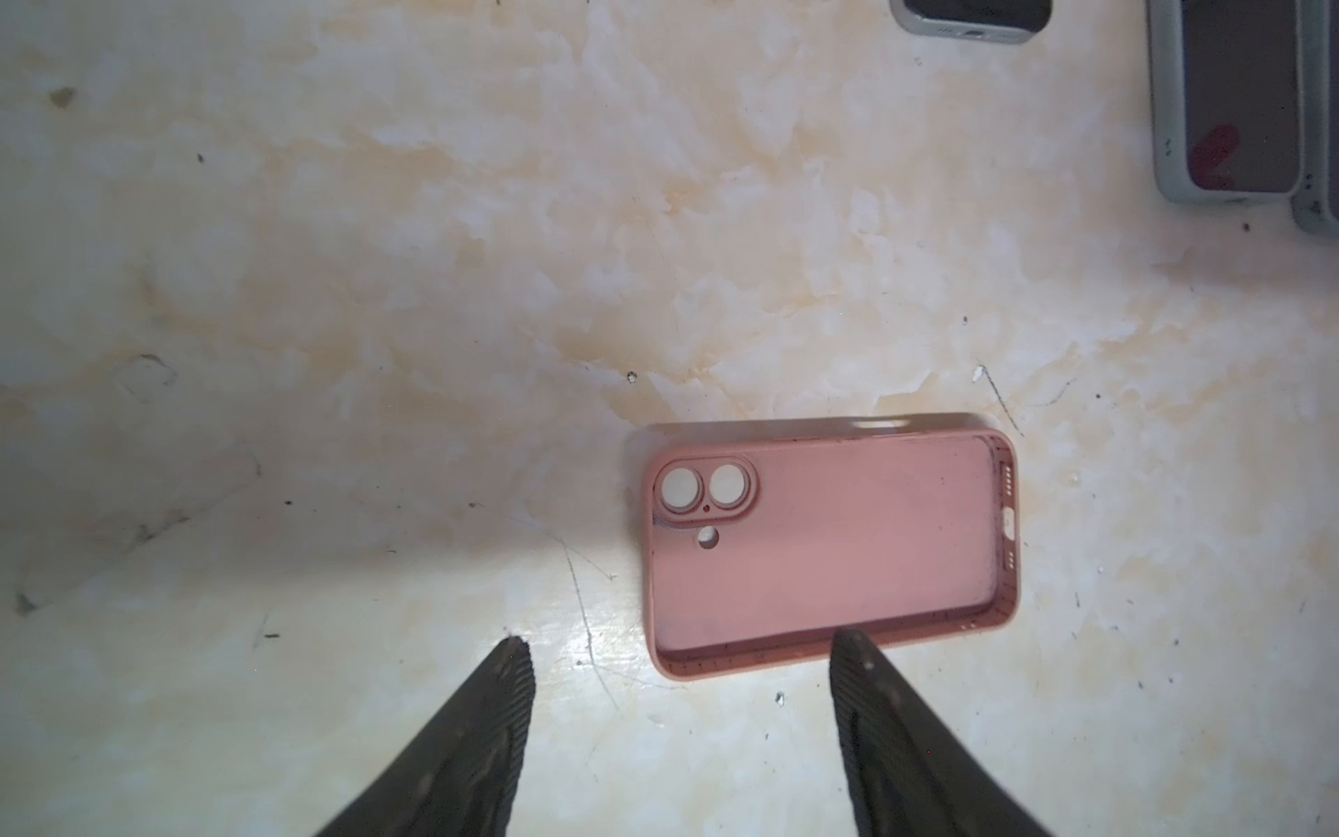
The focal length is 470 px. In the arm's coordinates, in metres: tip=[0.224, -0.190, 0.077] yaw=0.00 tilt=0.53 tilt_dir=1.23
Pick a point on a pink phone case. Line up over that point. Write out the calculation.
Pink phone case: pixel (825, 543)
Where the gripper would land: (633, 561)
Gap right in the image ≈ 0.072 m
Gap up in the image ≈ 0.002 m
Image right, in the arm's axes = (cos(yaw), sin(yaw)) = (cos(0.00), sin(0.00)) = (1.000, 0.000)
Image up, in the arm's axes = (-sin(yaw), cos(yaw)) = (0.000, 1.000)
Move = gap right * image right + gap up * image up = 0.072 * (1.000, 0.000) + 0.002 * (0.000, 1.000) = (0.072, 0.002) m
Target = tip + move = (0.224, -0.190) + (0.072, 0.002) = (0.296, -0.188) m
Distance to move = sqrt(0.072^2 + 0.002^2) = 0.072 m
Lined up before moving (within 0.02 m)? 0.072 >= 0.02, so no
